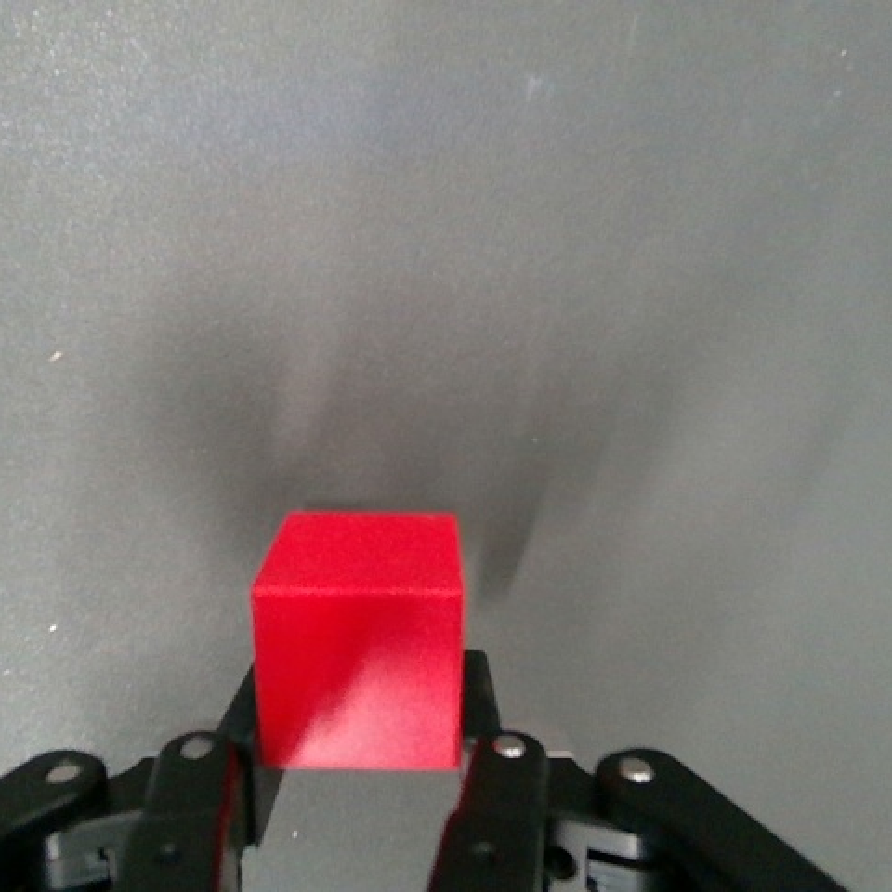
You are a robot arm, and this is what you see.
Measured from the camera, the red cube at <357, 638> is 12.3 cm away.
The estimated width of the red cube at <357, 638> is 3.6 cm.
